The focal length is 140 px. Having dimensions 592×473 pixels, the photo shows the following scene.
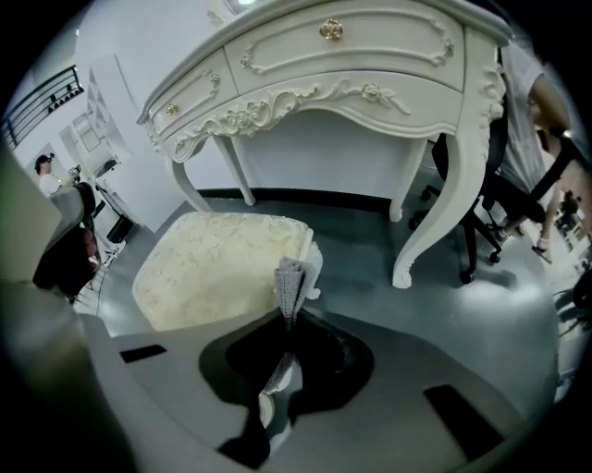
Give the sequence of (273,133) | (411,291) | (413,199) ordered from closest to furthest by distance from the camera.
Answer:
1. (411,291)
2. (273,133)
3. (413,199)

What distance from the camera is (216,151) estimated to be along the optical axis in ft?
2.634

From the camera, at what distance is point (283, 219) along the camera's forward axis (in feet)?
0.708

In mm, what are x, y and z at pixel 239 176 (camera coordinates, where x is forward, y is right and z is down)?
(791, -341, -388)

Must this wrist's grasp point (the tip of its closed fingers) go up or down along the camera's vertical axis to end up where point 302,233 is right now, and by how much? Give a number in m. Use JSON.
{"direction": "up", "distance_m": 0.062}

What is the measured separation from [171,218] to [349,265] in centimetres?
166.8

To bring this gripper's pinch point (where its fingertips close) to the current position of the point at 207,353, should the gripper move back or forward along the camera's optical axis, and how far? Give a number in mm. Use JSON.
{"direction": "back", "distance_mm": 62}

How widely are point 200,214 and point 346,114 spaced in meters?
0.339

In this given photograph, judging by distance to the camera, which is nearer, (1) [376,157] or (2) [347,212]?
(1) [376,157]

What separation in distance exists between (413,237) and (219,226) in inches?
19.48

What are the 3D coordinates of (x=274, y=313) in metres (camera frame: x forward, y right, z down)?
(0.093, -0.014, 0.054)

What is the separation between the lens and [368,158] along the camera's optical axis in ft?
1.822

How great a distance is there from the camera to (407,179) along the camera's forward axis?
1.543 feet

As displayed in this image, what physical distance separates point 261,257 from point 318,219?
2.149 feet

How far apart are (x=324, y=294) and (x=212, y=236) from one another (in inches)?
18.23

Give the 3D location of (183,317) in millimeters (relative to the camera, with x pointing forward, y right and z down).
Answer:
(139, -143, 101)

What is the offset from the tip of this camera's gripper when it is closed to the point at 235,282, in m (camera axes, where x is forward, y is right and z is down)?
(0.054, -0.065, 0.000)

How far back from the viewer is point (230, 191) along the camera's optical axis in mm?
1066

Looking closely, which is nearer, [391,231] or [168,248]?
[168,248]

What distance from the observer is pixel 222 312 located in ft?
0.460

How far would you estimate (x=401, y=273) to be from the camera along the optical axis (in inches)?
16.82

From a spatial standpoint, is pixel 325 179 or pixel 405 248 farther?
pixel 325 179

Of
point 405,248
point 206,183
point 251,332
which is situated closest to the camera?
point 251,332

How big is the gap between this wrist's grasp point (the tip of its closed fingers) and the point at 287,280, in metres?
0.022

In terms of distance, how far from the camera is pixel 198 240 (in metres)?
0.216

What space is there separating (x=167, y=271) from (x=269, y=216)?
0.657ft

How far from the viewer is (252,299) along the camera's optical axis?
146mm
